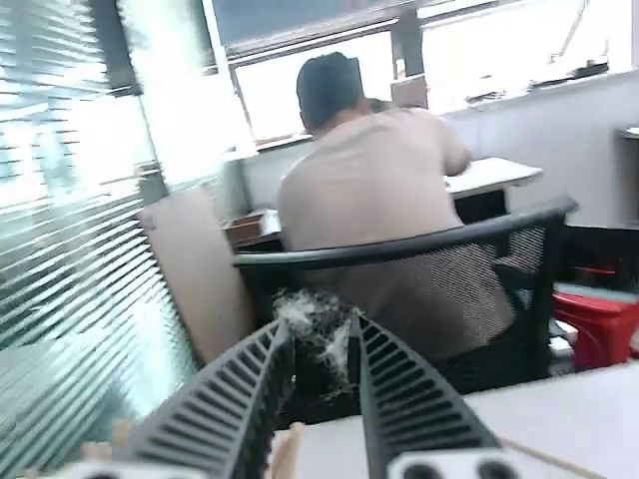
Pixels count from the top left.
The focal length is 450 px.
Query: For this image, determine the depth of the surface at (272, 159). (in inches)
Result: 81.3in.
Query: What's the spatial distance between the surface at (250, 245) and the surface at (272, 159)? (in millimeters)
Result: 621mm.
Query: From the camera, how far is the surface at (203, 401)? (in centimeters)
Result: 9.1cm.
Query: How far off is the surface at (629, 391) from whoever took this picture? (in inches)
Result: 16.9in.
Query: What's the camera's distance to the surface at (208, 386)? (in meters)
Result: 0.095m.
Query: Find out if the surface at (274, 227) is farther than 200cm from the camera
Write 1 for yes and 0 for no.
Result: 0
